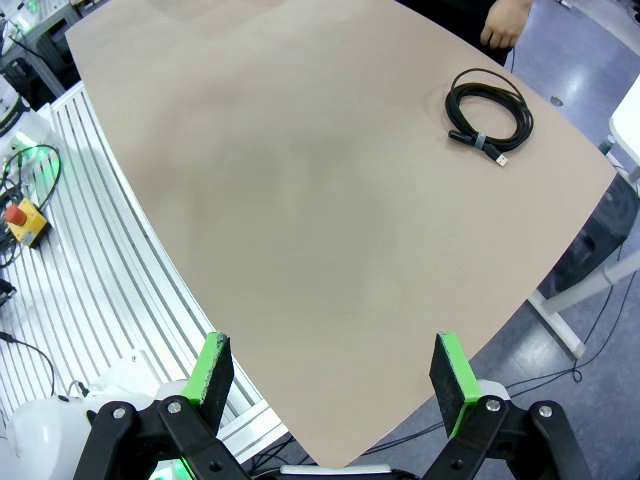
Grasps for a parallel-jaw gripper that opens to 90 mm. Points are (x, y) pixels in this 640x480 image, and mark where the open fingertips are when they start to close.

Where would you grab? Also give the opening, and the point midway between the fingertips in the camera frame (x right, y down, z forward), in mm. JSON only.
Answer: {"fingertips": [[507, 127], [525, 153]], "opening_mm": 48, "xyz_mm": [280, -155, 452]}

